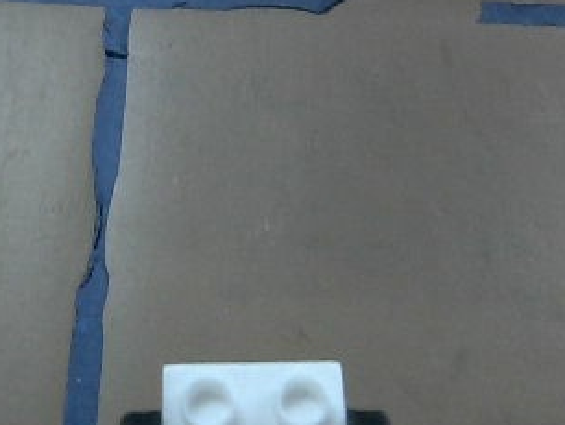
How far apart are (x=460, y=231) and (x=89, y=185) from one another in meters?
0.124

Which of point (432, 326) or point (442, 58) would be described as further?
point (442, 58)

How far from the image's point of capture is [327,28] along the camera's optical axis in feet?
1.032

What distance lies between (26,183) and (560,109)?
0.188 m

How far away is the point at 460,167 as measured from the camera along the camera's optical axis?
0.979 ft

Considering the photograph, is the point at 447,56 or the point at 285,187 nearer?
the point at 285,187

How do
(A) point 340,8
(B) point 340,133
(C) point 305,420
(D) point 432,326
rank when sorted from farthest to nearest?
(A) point 340,8 → (B) point 340,133 → (D) point 432,326 → (C) point 305,420

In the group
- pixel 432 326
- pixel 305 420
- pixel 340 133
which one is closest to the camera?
pixel 305 420

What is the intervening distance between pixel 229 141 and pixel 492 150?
9.0 centimetres

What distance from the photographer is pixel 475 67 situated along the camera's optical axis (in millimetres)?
315

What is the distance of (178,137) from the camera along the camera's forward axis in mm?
291

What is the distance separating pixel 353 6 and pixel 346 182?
0.072 m

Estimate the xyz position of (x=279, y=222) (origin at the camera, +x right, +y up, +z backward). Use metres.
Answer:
(-0.001, -0.003, -0.283)

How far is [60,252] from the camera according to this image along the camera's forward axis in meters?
0.271

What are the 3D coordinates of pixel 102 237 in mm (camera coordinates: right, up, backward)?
(-58, -8, -275)

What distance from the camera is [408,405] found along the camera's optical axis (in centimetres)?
26.6

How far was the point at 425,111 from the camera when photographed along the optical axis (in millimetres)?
305

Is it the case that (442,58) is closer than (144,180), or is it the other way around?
(144,180)

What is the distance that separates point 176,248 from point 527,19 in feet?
0.520

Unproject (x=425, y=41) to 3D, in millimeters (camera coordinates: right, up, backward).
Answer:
(52, 63, -317)

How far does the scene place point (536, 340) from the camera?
0.278 m

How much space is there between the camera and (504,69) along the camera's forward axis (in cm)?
31.5

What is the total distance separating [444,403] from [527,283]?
1.93 inches
